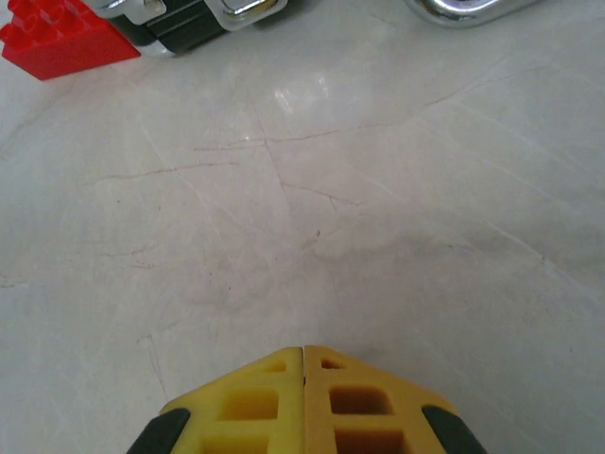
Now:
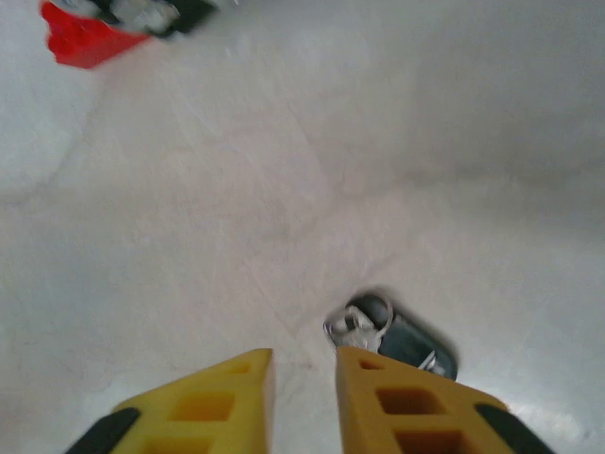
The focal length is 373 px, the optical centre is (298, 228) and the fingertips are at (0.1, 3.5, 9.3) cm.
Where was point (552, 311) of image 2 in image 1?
out of view
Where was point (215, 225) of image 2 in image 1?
[126, 277]
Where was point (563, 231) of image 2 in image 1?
out of view
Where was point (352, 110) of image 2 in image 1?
[343, 155]
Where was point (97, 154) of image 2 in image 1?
[8, 172]
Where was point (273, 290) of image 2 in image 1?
[182, 384]
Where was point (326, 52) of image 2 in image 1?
[323, 92]
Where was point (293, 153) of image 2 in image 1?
[258, 197]
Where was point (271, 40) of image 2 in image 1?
[262, 73]
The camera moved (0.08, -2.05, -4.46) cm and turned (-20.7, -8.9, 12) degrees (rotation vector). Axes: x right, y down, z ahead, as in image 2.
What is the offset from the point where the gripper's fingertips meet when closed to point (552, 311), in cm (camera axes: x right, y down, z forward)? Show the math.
Same point in image 1: out of view, so can't triangulate
Estimated depth ≈ 12.0 cm
Right of the camera = (x − centre x) × depth ÷ focal length = (552 − 298) × 12.0 ÷ 373 = 8.2 cm
Down from the camera = (y − centre y) × depth ÷ focal length = (311 − 228) × 12.0 ÷ 373 = 2.7 cm
From the fingertips = (right, down, depth) − fingertips = (8.2, 2.7, 12.0) − (0.1, 3.5, 9.3) = (8.1, -0.8, 2.7) cm
Between the fingers? no
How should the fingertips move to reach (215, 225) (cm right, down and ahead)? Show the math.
Same point in image 1: (126, 277)
Lens distortion: small
Corrected for the turn = (126, 277) rotated by (20.7, 8.9, -12) degrees = (191, 170)
Disparity in y = 170 − 225 = -55 px
Pixels from centre = 170 − 228 = -58 px
Depth = (focal length × move down − pixels from centre × move ahead) ÷ disparity = (373 × (-2.05) − (-58) × (-4.46)) ÷ (-55) = (-764.65 − 258.68) ÷ (-55) = -1023.33 ÷ (-55) = 18.6 cm
Right of the camera = (x − centre x) × depth ÷ focal length = (215 − 298) × 18.6 ÷ 373 = -4.1 cm
Down from the camera = (y − centre y) × depth ÷ focal length = (225 − 228) × 18.6 ÷ 373 = -0.1 cm
From the fingertips = (right, down, depth) − fingertips = (-4.1, -0.1, 18.6) − (0.1, 3.5, 9.3) = (-4.2, -3.6, 9.3) cm
Between the fingers? no
